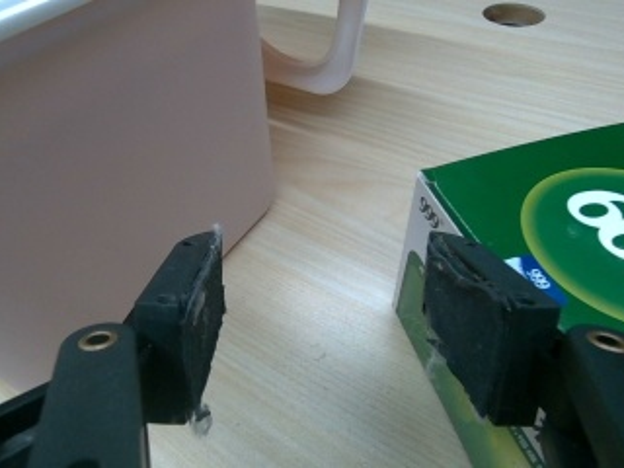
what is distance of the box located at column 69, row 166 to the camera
The camera is 0.114 metres from the box located at column 69, row 166.
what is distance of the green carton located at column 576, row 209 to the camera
The camera is 0.118 metres from the green carton located at column 576, row 209.
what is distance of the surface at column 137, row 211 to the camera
The camera is 0.143 metres from the surface at column 137, row 211.
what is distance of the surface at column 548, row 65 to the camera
The camera is 0.316 metres from the surface at column 548, row 65.
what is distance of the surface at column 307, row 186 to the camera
The camera is 0.238 metres from the surface at column 307, row 186.
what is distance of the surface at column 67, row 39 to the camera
The camera is 0.100 metres from the surface at column 67, row 39.
